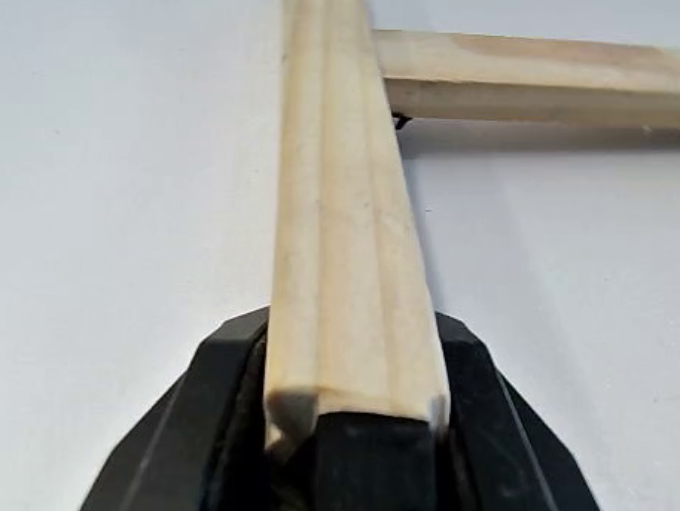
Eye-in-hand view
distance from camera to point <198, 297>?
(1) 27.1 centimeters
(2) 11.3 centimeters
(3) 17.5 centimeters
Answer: (2) 11.3 centimeters
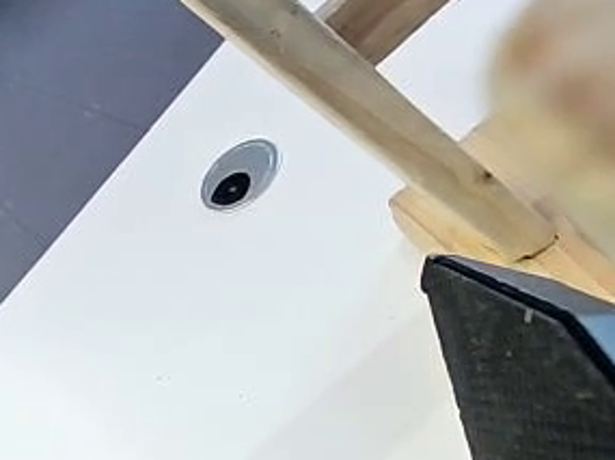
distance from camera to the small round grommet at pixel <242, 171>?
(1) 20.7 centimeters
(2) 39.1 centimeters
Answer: (2) 39.1 centimeters
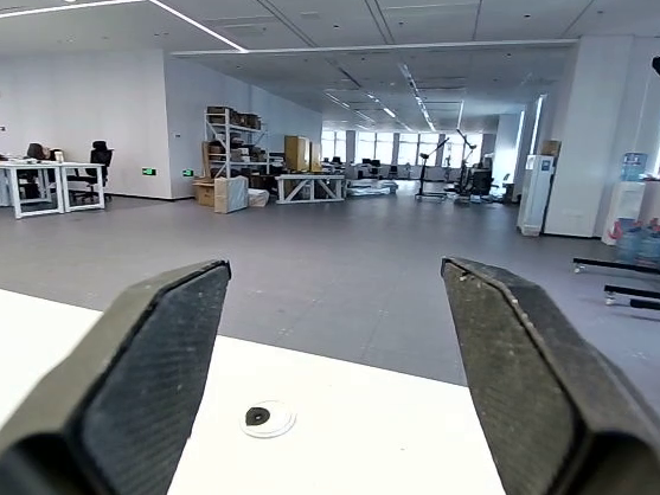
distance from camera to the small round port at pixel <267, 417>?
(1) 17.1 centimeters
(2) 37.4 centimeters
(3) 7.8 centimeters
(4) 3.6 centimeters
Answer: (2) 37.4 centimeters
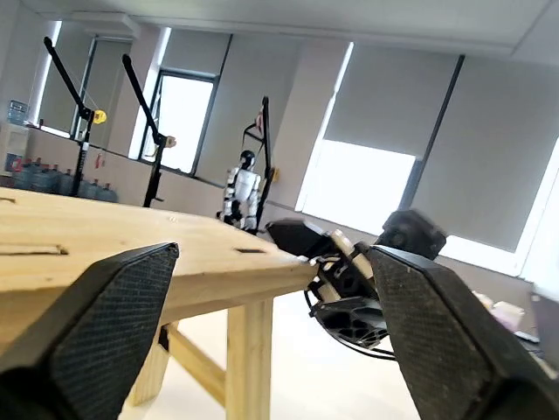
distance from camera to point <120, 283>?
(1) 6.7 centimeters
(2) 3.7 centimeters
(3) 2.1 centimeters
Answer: (1) 6.7 centimeters
